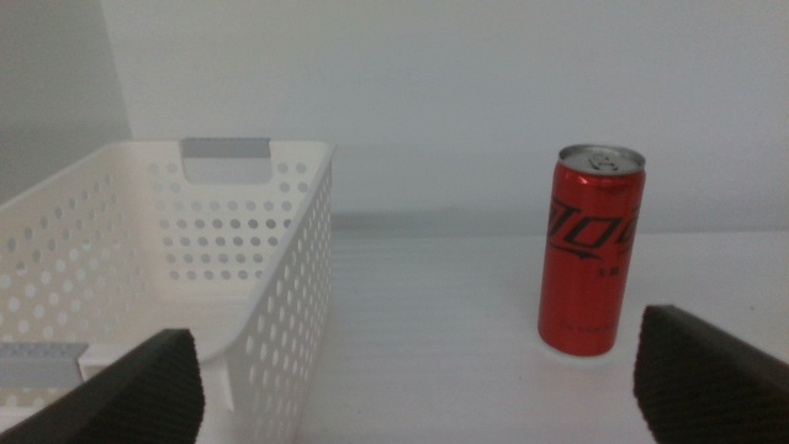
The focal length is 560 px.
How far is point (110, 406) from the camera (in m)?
0.086
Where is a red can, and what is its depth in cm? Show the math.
Position in the image: (592, 253)
Edge pixels: (573, 356), (603, 144)
Size in pixels = √((603 - 573)² + (356 - 144)²) = 214 px
True size ≈ 14.8 cm
Depth = focal length · true size / size in pixels = 560 · 14.8 / 214 = 38.7 cm
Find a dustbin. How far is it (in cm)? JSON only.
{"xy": [185, 247], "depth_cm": 46.4}
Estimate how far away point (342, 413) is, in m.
0.385
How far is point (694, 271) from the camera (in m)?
0.526
